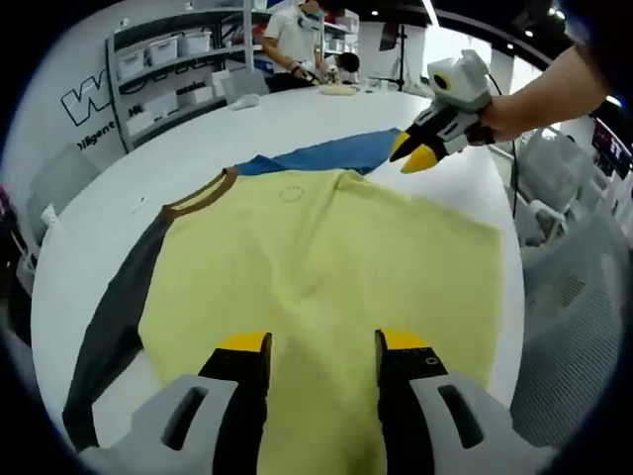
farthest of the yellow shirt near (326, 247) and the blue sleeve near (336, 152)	the blue sleeve
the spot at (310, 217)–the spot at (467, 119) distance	23.7 cm
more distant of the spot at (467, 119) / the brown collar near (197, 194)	the brown collar near (197, 194)
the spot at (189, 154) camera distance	39.9 cm
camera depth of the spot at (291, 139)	41.6 cm
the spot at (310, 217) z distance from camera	23.6 cm
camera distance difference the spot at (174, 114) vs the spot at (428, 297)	119.0 cm
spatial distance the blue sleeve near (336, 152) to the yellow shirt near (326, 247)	22.6 cm
